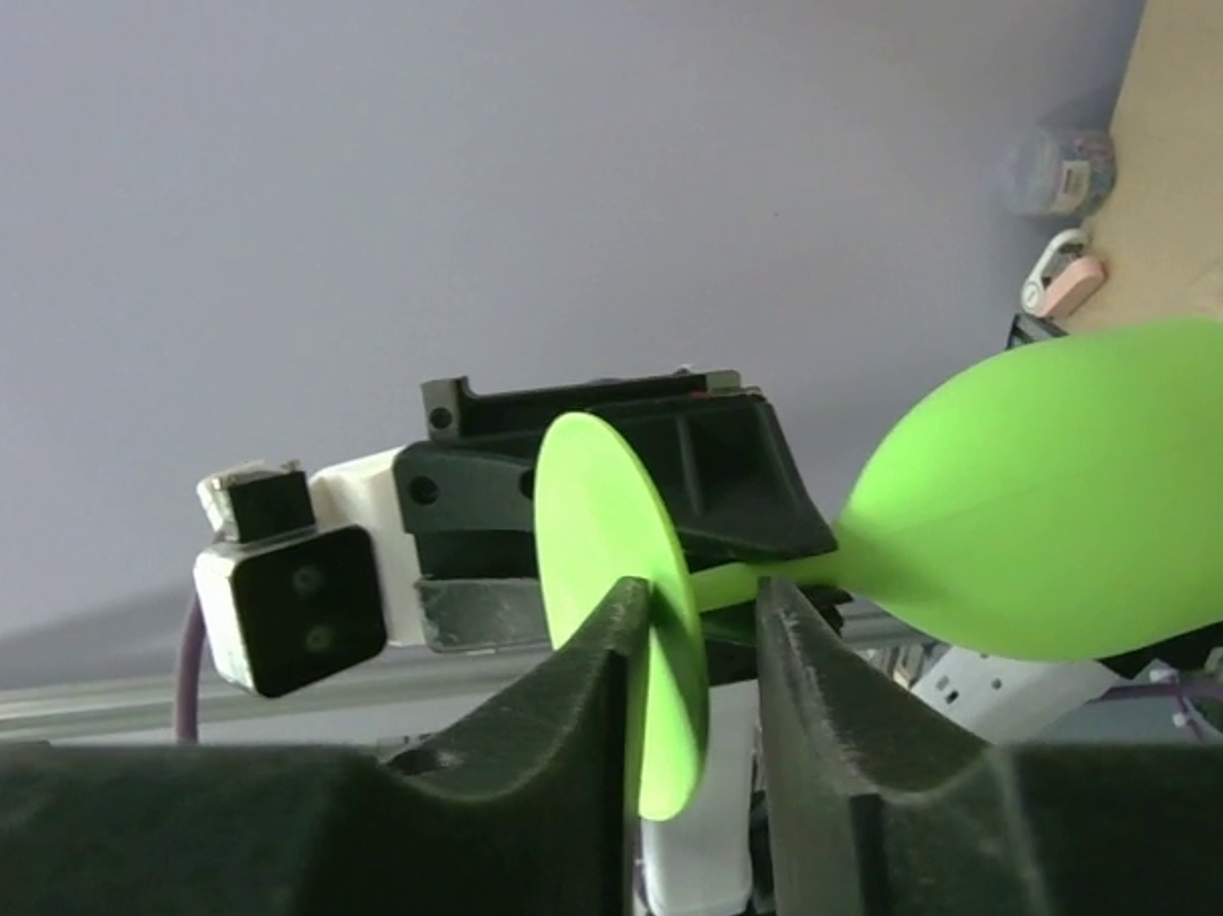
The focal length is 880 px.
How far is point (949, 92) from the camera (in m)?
0.589
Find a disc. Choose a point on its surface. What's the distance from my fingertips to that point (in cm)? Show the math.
Where the fingertips would meet: pixel (704, 589), depth ≈ 15.0 cm
Disc: pixel (605, 530), depth ≈ 15.7 cm
Forward = object depth - fingertip depth = 15.7 - 15.0 = 0.7 cm
Right of the fingertips ≈ -1.8 cm
Down from the fingertips ≈ -1.0 cm
Straight-line distance = √(forward² + right² + down²) = √(0.7² + (-1.8)² + (-1.0)²) = 2.2 cm
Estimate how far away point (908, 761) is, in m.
0.073
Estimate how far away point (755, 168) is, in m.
0.587
